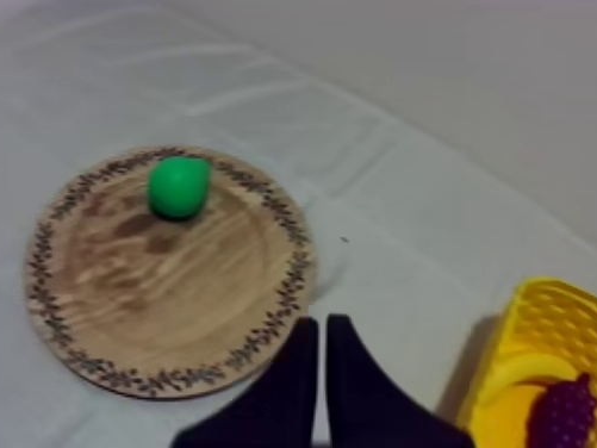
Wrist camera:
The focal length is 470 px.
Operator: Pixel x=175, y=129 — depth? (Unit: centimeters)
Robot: Roughly 57.9 cm from the viewpoint.
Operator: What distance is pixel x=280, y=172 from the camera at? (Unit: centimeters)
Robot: I'd estimate 55.8 cm.
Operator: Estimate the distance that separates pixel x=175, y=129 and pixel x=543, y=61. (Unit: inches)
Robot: Looks like 19.2 in.
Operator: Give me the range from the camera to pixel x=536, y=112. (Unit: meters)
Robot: That's 0.549 m.
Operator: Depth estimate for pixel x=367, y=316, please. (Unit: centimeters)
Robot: 45.5 cm.
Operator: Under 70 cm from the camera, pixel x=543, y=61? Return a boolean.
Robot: True
